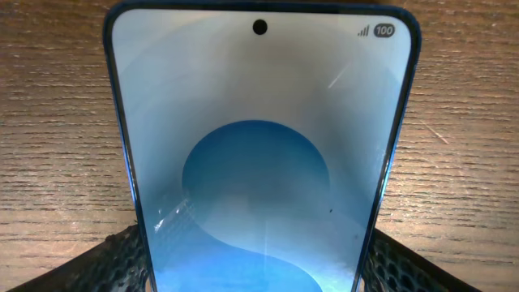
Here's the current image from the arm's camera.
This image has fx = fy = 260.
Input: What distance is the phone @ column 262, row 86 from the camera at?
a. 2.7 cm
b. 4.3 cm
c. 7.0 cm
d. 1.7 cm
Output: c
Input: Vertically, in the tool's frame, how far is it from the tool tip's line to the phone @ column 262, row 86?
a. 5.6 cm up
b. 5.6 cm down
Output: a
